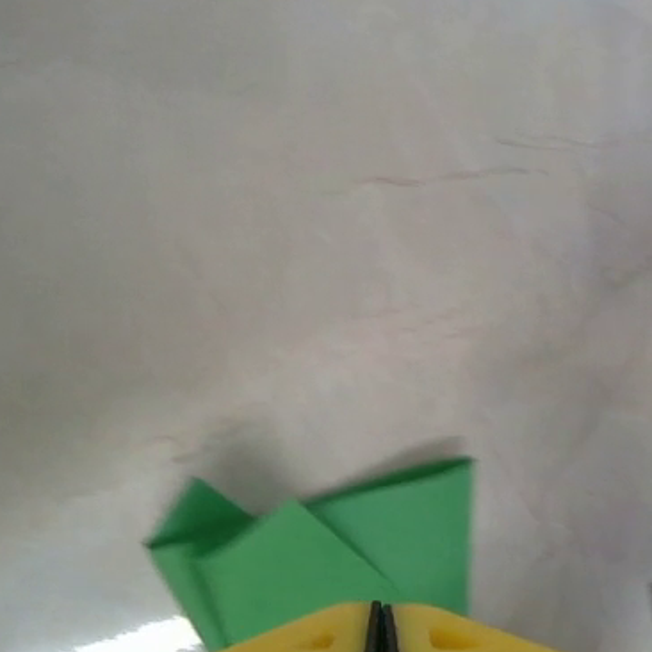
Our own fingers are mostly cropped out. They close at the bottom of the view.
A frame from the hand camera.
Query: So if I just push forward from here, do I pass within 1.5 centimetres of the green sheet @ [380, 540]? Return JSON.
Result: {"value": false}
